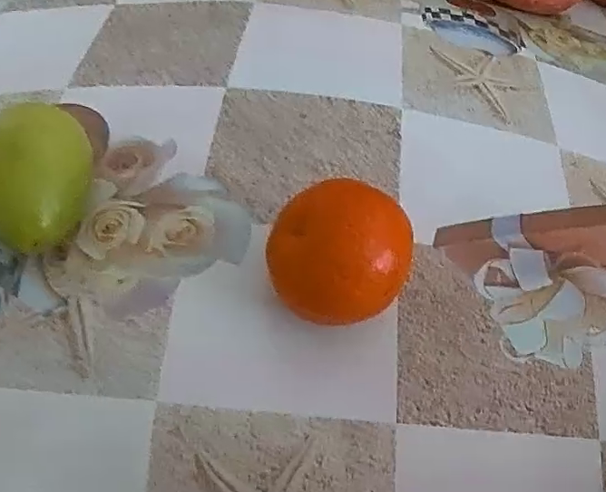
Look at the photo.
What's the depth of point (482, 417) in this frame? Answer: 14.8 cm
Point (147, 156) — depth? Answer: 19.2 cm
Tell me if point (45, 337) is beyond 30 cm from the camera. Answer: no
